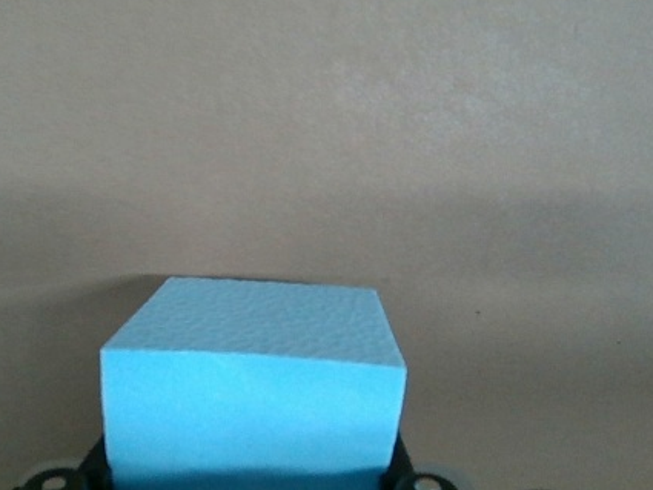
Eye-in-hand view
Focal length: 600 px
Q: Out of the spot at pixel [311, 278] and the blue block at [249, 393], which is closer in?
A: The blue block at [249, 393], it seems.
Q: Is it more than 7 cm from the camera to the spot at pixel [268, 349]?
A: Yes
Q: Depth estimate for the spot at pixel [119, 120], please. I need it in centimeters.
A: 17.8 cm or so.
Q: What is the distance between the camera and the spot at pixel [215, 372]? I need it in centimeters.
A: Looks like 11.9 cm.
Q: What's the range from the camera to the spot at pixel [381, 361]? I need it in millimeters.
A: Close to 123 mm.
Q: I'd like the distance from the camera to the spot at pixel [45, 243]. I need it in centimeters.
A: Close to 17.7 cm.
